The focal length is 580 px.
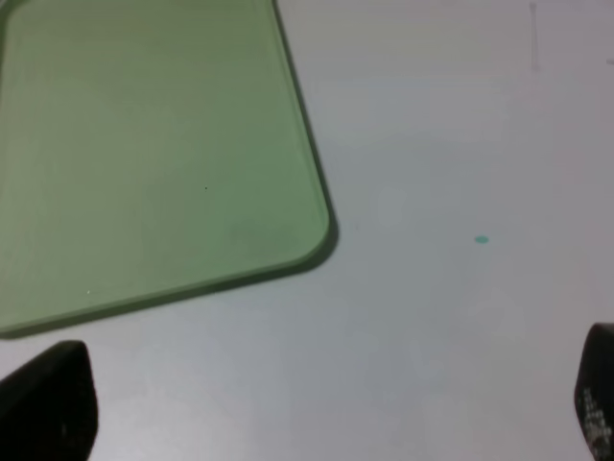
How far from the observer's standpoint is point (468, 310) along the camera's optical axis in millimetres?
378

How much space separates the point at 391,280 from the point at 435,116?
14.9 centimetres

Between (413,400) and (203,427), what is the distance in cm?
12.8

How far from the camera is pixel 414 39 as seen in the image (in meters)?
0.511

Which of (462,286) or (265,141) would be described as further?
(265,141)

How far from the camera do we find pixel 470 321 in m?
0.374

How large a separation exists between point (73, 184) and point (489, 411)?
0.346 m

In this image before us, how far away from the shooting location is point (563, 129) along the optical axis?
1.459 feet

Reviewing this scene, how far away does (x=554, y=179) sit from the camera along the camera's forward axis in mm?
423

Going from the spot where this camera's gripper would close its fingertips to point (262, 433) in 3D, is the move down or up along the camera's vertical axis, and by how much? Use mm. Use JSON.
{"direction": "down", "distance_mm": 89}

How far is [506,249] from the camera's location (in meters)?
0.398

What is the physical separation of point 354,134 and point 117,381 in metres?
0.382

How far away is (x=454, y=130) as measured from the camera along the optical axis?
455 mm

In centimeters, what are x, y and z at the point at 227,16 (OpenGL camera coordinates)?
(-7.9, 20.4, -54.9)

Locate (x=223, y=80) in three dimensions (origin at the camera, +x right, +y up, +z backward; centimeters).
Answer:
(-7.7, 13.3, -50.5)

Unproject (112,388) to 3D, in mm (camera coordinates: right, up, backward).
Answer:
(-34, -26, -99)

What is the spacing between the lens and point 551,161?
0.431 m

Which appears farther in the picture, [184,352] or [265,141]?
[265,141]

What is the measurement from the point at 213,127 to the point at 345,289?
0.600 ft

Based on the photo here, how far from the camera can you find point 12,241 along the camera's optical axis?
439mm

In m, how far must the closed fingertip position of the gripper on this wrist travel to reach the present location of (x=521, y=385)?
0.039

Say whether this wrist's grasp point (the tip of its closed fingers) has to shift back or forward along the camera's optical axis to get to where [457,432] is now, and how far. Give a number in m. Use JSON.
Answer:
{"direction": "forward", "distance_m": 0.217}

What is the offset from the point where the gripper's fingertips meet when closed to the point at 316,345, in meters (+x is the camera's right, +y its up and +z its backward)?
(-0.001, -0.041, -0.252)

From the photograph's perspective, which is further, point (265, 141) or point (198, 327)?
point (265, 141)

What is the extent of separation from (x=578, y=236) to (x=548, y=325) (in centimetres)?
7.1
